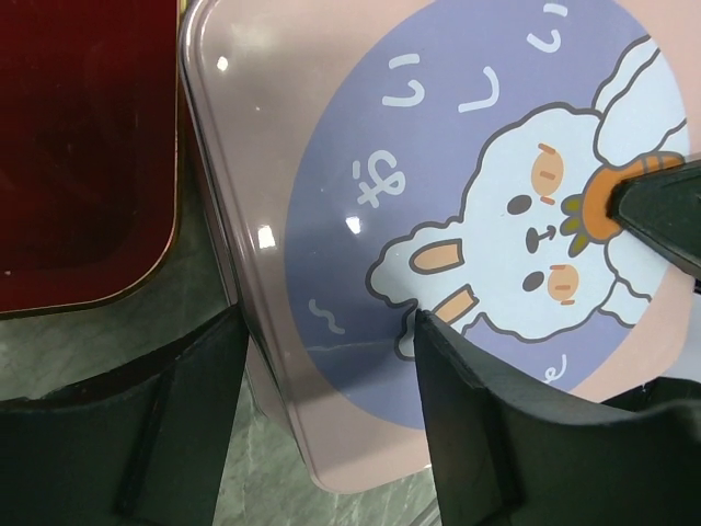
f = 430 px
**Question:** What is the projected distance from the fingertips to the lid at (412,152) along the approach direction?
**Answer:** ~3.1 cm

**Question:** Operator question: is the lid at (412,152) on the right of the gripper?
**Answer:** yes

**Question:** How big is the sideways gap from the hand to the tray at (89,178), and which way?
**Answer:** 7.7 cm to the left

